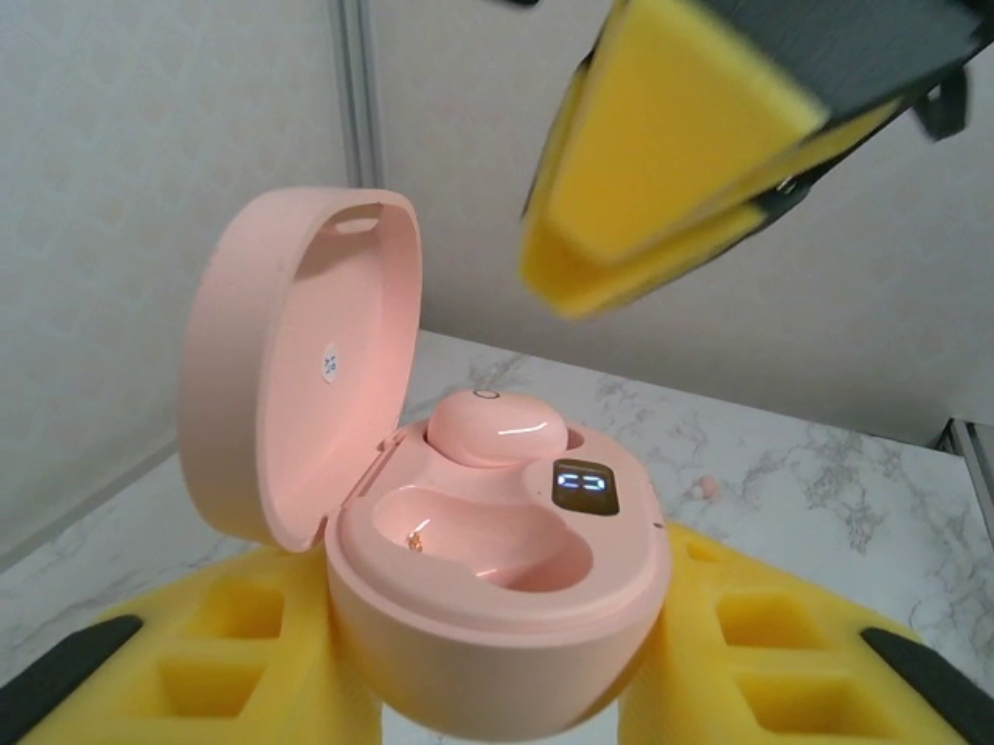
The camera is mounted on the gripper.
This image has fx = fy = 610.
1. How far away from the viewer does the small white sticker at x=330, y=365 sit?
97 mm.
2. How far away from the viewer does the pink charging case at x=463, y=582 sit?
65 mm.
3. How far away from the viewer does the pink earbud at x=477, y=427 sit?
88 mm.
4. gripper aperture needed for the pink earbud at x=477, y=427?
11 mm.
